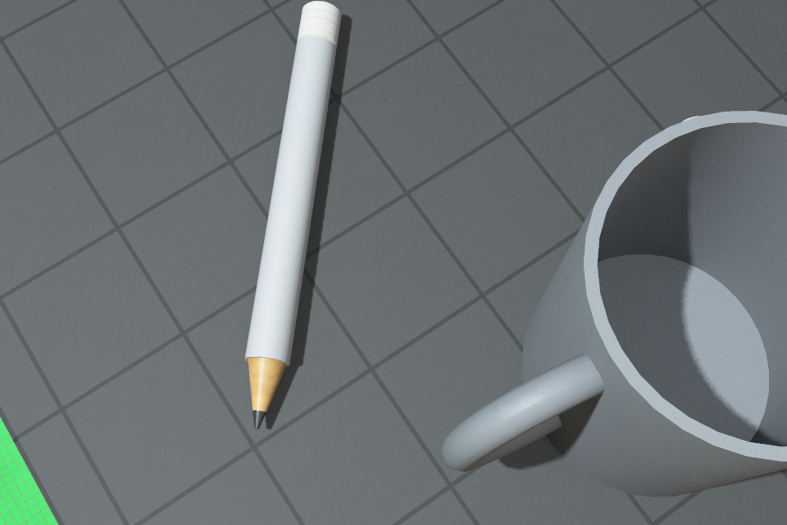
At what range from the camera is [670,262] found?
29.8cm

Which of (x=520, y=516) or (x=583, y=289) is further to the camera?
(x=520, y=516)

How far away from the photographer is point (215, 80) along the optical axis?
32.3 centimetres

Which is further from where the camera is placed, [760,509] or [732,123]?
[760,509]

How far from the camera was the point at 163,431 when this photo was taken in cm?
28.3

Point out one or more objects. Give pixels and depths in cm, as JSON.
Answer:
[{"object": "mug", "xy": [668, 317], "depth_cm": 29.2}]

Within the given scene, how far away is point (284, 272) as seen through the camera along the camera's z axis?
0.286 meters

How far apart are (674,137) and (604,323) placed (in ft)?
0.158

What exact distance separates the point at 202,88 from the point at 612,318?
0.162 meters

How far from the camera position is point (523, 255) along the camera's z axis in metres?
0.302

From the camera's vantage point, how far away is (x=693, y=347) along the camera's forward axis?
0.947 ft

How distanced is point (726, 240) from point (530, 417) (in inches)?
4.18

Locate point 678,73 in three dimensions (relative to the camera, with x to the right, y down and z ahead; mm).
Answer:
(102, -67, 325)

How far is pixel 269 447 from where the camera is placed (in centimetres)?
28.2

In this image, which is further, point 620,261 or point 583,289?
point 620,261

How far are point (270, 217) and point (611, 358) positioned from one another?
0.452ft

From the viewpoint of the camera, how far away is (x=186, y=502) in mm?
276

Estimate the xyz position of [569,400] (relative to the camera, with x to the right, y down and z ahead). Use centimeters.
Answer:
(3.9, 3.1, 20.3)
